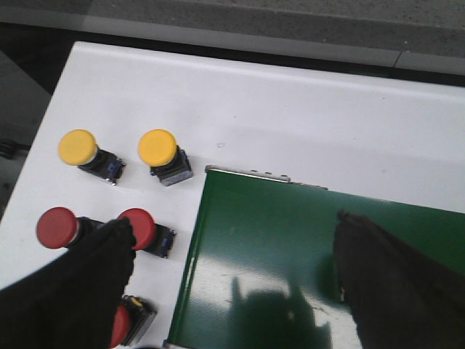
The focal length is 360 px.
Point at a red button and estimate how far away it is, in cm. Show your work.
Location: (57, 225)
Endpoints: (36, 227), (77, 227)
Size in the image = 77 - 36 = 41 px
True size ≈ 3.8 cm
Distance from the camera = focal length × true size / size in the image = 360 × 3.8 / 41 = 33.4 cm
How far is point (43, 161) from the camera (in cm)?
42.8
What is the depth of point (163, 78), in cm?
45.5
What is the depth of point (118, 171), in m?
0.40
